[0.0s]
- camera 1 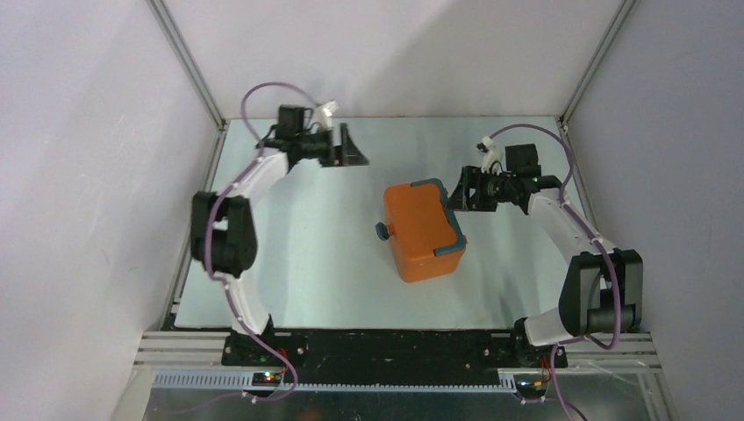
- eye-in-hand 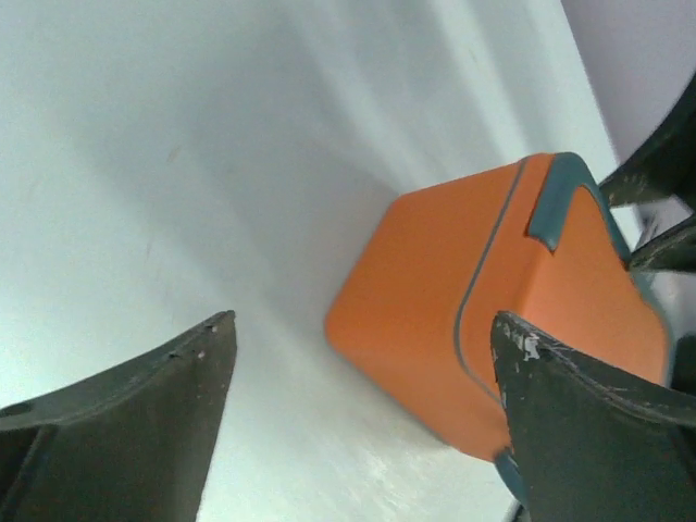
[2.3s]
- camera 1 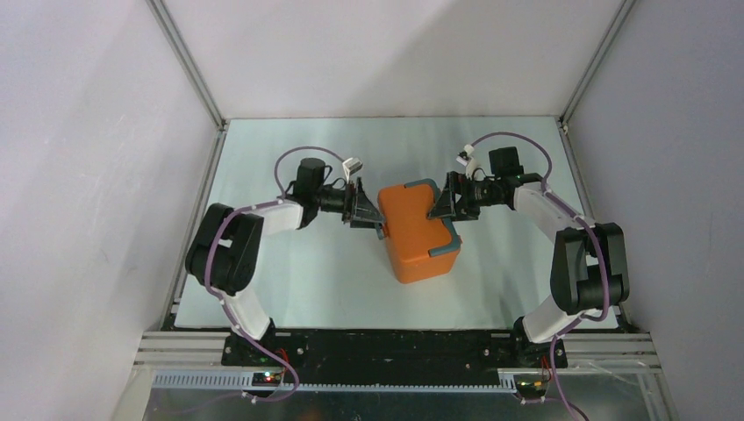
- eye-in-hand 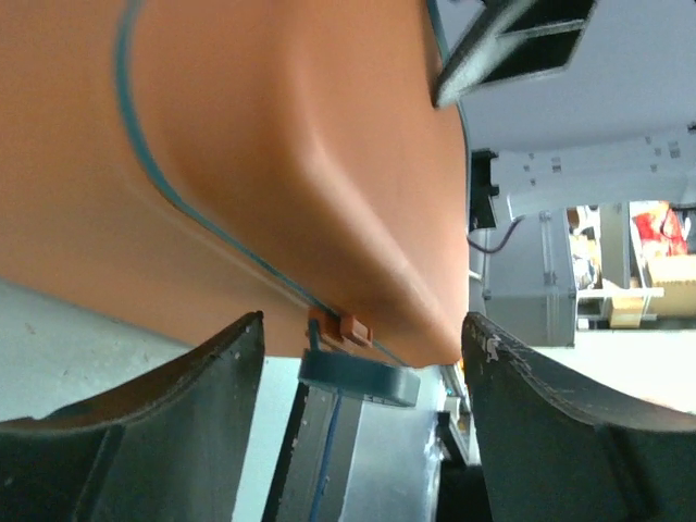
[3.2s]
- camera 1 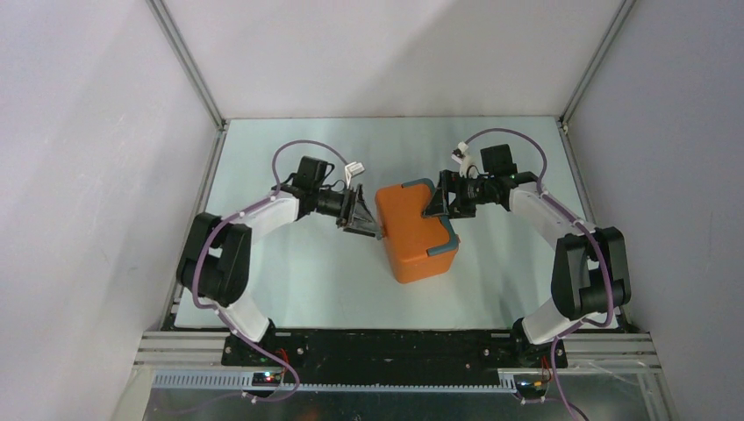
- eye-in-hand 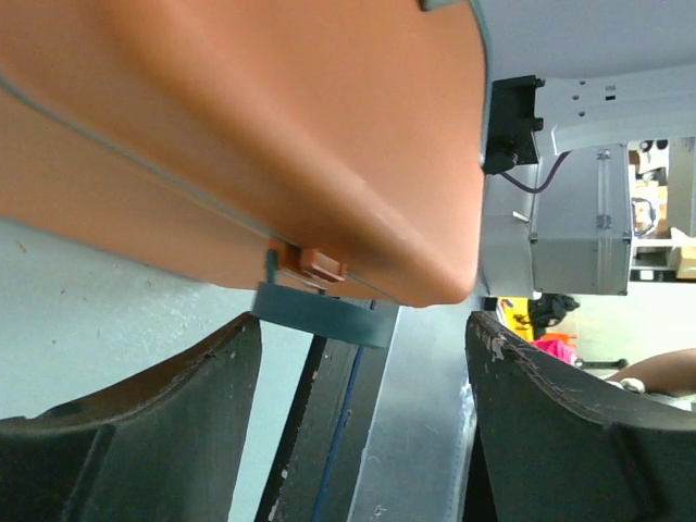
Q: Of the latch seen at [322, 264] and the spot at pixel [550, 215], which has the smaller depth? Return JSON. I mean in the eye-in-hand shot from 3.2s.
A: {"estimate": "latch seen at [322, 264]"}
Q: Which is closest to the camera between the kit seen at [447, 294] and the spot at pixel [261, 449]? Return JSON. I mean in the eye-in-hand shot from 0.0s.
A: {"estimate": "kit seen at [447, 294]"}
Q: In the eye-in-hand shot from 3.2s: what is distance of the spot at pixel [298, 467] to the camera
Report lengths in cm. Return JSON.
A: {"estimate_cm": 36.4}
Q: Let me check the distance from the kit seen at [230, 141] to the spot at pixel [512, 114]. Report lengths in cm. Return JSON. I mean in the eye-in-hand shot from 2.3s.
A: {"estimate_cm": 50.1}
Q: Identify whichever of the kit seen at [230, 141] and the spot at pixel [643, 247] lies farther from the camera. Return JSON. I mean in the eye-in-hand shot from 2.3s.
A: {"estimate": "spot at pixel [643, 247]"}
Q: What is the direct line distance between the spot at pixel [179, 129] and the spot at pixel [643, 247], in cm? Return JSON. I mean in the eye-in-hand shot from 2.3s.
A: {"estimate_cm": 439.4}
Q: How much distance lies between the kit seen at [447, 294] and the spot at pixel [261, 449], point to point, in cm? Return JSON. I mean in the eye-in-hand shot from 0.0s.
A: {"estimate_cm": 15.7}
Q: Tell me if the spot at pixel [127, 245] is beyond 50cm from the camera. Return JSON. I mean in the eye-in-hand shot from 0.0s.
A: {"estimate": false}
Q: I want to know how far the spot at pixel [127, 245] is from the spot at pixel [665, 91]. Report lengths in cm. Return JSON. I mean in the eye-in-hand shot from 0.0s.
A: {"estimate_cm": 73.6}
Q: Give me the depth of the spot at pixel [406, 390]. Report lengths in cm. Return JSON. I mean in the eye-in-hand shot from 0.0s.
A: {"estimate_cm": 33.6}
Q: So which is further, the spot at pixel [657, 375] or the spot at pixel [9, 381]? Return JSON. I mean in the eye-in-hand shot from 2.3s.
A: {"estimate": "spot at pixel [657, 375]"}
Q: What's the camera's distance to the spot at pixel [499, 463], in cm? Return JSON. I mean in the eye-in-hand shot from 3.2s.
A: {"estimate_cm": 10.9}
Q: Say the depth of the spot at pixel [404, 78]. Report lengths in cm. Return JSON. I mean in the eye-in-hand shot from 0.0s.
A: {"estimate_cm": 40.9}
